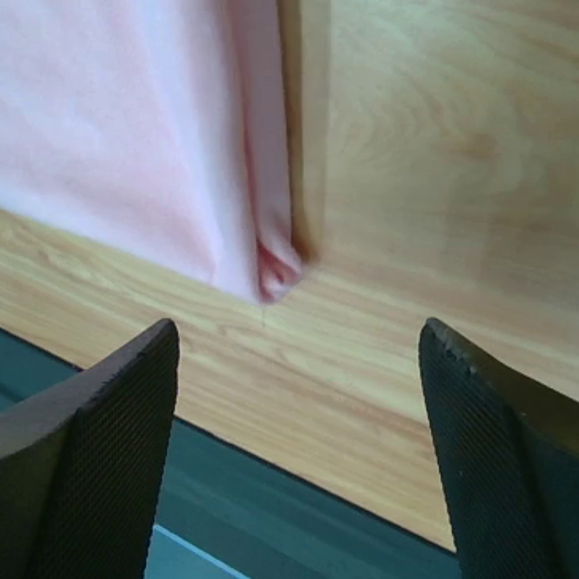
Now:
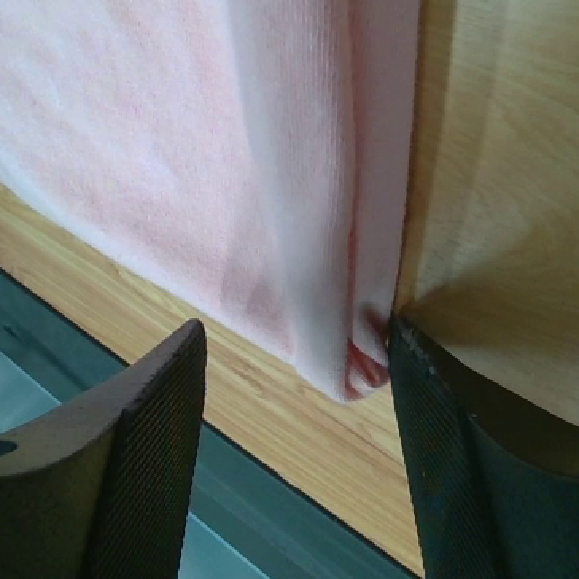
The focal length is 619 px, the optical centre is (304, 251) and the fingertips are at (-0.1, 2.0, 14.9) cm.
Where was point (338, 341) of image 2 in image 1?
[249, 248]
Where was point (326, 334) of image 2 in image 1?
[239, 244]
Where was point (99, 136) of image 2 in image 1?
[29, 105]
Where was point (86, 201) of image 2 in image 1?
[20, 169]
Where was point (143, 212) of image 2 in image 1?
[73, 169]
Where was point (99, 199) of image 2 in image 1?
[32, 165]
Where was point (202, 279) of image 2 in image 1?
[130, 220]
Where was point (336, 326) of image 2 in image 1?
[243, 231]
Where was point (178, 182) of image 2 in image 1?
[103, 135]
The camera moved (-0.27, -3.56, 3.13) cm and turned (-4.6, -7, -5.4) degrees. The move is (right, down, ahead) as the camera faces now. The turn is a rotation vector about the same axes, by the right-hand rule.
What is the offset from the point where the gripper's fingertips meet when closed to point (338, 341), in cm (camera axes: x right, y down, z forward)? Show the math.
Same point in image 1: (249, 248)
Lens distortion: small
With the camera's turn undone = (249, 248) rotated by (4.6, 7, 5.4) degrees = (328, 197)
Disparity in y = 197 - 341 = -144 px
Pixels from centre = 197 - 251 = -54 px
Depth = (focal length * move down - pixels from centre * move ahead) / disparity = (619 * (-3.56) - (-54) * 3.13) / (-144) = (-2203.64 - (-169.02)) / (-144) = -2034.62 / (-144) = 14.1 cm
Right of the camera = (x - centre x) * depth / focal length = (338 - 304) * 14.1 / 619 = 0.8 cm
Down from the camera = (y - centre y) * depth / focal length = (341 - 251) * 14.1 / 619 = 2.1 cm
From the fingertips = (right, down, depth) - fingertips = (0.8, 2.1, 14.1) - (-0.1, 2.0, 14.9) = (0.9, 0.1, -0.8) cm
Would the fingertips close on that exact spot? yes
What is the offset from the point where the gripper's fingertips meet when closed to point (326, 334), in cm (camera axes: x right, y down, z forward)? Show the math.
Same point in image 1: (239, 244)
Lens distortion: small
With the camera's turn undone = (239, 244) rotated by (4.6, 7, 5.4) degrees = (318, 192)
Disparity in y = 192 - 334 = -142 px
Pixels from centre = 192 - 251 = -59 px
Depth = (focal length * move down - pixels from centre * move ahead) / disparity = (619 * (-3.56) - (-59) * 3.13) / (-142) = (-2203.64 - (-184.67)) / (-142) = -2018.97 / (-142) = 14.2 cm
Right of the camera = (x - centre x) * depth / focal length = (326 - 304) * 14.2 / 619 = 0.5 cm
Down from the camera = (y - centre y) * depth / focal length = (334 - 251) * 14.2 / 619 = 1.9 cm
From the fingertips = (right, down, depth) - fingertips = (0.5, 1.9, 14.2) - (-0.1, 2.0, 14.9) = (0.6, -0.1, -0.7) cm
Would the fingertips close on that exact spot? yes
